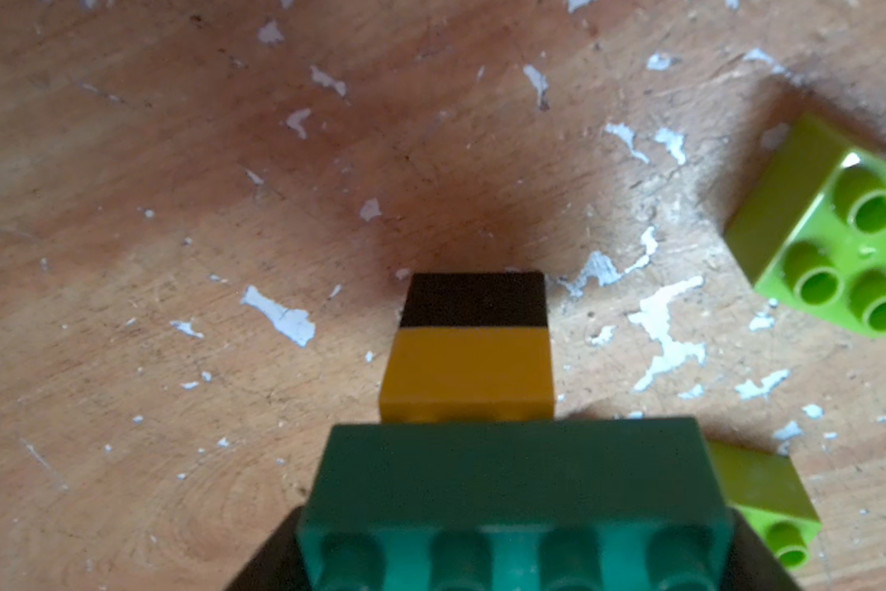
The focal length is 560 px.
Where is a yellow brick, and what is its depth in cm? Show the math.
Pixel: (468, 379)
Endpoints: (385, 374), (552, 374)
Span in the image = 552 - 385 = 167 px
Actual span ~ 3.2 cm
Depth = focal length * actual span / span in the image = 560 * 3.2 / 167 = 10.7 cm
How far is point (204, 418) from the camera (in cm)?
15.3
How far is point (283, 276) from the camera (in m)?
0.13
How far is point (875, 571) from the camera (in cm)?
18.6
